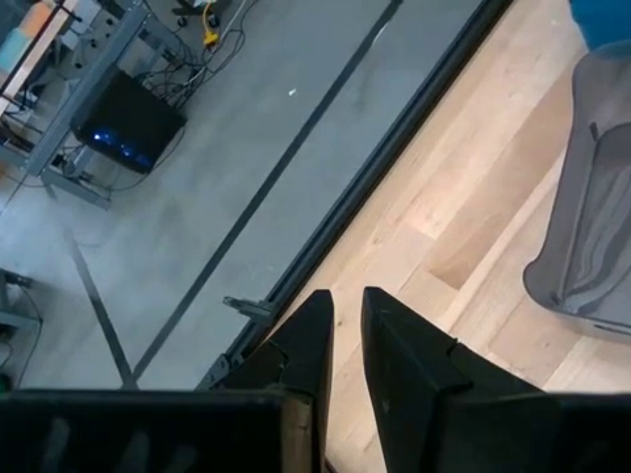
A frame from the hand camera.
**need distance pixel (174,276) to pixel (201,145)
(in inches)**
33.9 in

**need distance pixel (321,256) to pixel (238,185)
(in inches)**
70.1 in

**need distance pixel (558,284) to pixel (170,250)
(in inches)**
88.2 in

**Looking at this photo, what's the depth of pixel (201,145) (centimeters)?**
259.5 cm

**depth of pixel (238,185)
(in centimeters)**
219.4 cm

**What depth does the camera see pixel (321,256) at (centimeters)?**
48.4 cm

